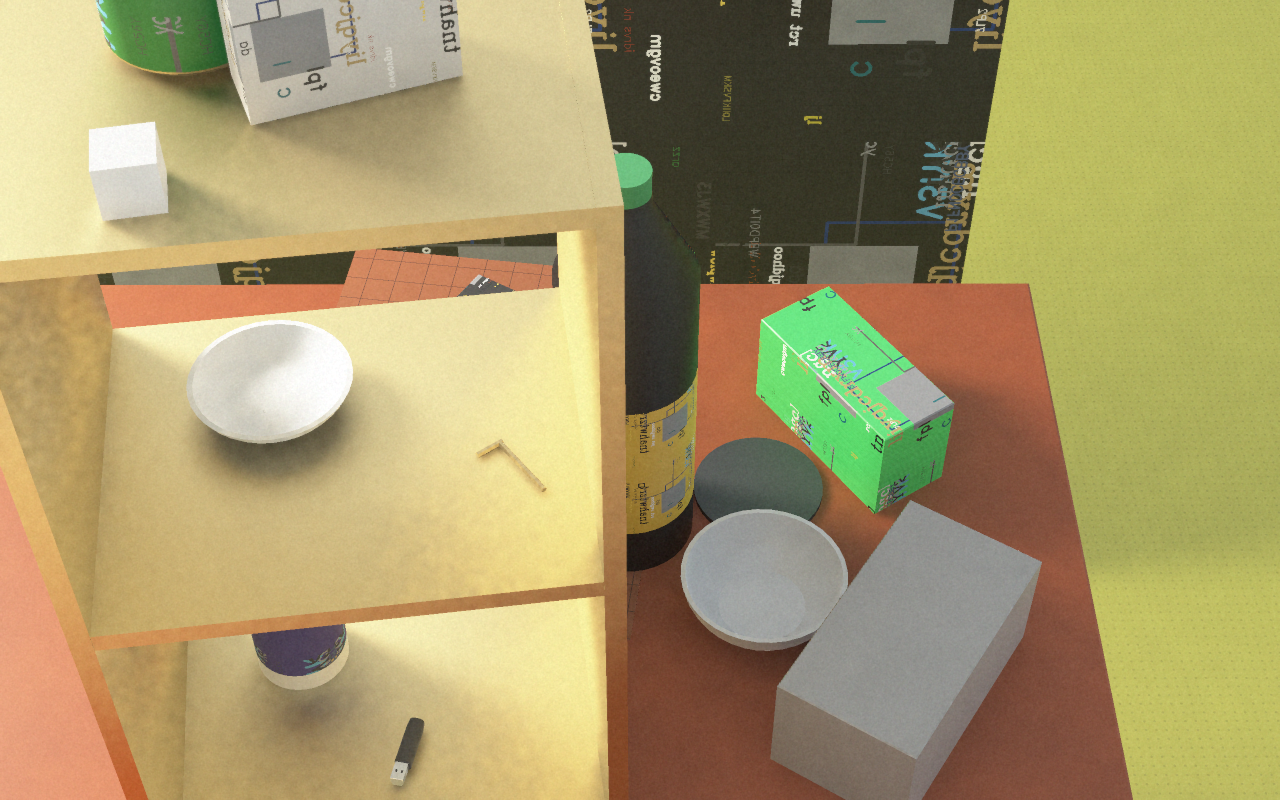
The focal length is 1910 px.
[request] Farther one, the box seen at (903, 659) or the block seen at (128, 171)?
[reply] The more distant is the box.
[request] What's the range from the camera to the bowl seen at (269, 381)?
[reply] I'd say 103.1 centimeters.
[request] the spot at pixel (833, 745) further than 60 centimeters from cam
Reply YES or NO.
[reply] YES.
